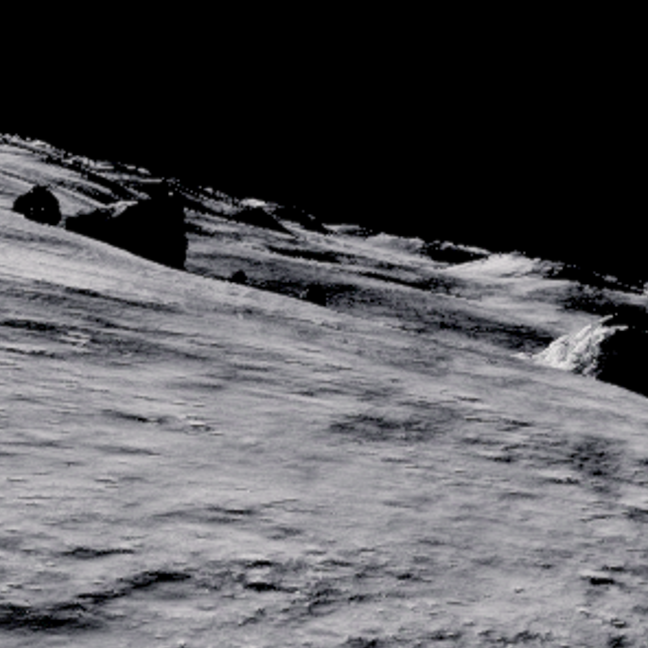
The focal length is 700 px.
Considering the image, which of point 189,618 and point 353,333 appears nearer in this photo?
point 189,618

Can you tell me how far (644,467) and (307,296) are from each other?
3891 centimetres

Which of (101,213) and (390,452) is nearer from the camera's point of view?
(390,452)

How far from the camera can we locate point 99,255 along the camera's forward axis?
169 feet

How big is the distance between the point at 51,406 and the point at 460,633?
1136cm

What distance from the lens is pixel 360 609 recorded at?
9.92 meters

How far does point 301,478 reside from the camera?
1541cm

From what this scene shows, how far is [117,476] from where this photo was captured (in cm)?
1366

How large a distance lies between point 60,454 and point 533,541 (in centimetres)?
950

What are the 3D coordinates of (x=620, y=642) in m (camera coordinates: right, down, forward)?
(4.69, 5.09, 10.09)

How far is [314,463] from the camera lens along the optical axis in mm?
16702

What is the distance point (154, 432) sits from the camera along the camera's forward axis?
1680 cm

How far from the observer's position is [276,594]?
32.9 ft

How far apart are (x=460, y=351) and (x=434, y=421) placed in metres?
20.3

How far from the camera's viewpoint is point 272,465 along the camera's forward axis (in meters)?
16.0

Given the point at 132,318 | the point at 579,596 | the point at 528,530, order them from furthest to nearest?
the point at 132,318
the point at 528,530
the point at 579,596

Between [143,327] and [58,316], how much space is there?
3.01m

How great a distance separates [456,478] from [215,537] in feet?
26.1

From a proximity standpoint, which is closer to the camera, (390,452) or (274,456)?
(274,456)

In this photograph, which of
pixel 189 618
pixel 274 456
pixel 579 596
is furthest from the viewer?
pixel 274 456

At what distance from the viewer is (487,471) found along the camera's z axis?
1888cm

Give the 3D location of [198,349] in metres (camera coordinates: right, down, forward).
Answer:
(-4.44, 1.11, 27.56)

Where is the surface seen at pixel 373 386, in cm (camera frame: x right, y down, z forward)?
(209, 258, 2766)
